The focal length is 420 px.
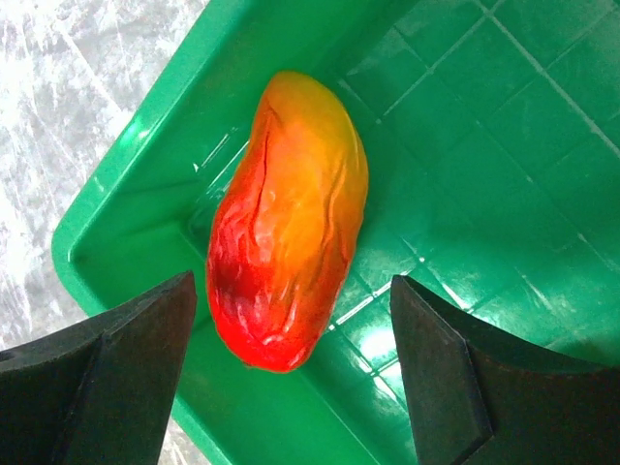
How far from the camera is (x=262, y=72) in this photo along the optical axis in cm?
14.4

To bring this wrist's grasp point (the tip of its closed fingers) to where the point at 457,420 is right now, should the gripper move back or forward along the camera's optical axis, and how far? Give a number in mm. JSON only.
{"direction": "back", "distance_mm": 67}

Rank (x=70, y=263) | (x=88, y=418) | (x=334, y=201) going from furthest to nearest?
(x=70, y=263)
(x=334, y=201)
(x=88, y=418)

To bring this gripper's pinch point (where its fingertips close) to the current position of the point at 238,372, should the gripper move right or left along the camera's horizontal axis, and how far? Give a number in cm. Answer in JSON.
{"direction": "left", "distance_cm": 2.5}

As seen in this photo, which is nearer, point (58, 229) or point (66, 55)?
point (58, 229)

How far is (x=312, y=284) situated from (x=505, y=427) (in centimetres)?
8.6

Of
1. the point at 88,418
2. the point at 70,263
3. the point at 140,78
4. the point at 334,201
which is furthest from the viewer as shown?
the point at 140,78

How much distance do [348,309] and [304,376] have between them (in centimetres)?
4.2

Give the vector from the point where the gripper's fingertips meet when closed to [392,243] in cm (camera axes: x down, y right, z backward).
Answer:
(-1.3, 4.0, -2.5)

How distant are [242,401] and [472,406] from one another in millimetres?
120

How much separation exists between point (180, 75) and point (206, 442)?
0.423ft

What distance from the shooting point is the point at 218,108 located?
0.144 metres

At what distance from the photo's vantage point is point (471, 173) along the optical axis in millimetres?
157

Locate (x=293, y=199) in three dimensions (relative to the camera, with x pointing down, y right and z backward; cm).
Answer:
(-1.1, -0.6, -13.6)

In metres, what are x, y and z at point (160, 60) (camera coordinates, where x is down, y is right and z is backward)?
(-0.080, -0.070, -0.194)

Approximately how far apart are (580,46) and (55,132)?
9.67 inches

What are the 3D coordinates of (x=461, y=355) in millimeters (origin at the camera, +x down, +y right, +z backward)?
(23, 29, -79)

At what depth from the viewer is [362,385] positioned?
7.70 inches

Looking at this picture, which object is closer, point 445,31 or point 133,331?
point 133,331

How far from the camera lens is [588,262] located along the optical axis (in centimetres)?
15.1

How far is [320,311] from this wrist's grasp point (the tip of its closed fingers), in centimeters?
1.4

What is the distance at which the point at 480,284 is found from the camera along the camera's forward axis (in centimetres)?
16.6

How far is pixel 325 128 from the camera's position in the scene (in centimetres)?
13.7

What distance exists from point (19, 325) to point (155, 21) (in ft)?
0.732

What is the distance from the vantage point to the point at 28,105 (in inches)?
9.04

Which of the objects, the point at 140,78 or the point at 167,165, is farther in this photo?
the point at 140,78

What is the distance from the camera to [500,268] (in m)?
0.162
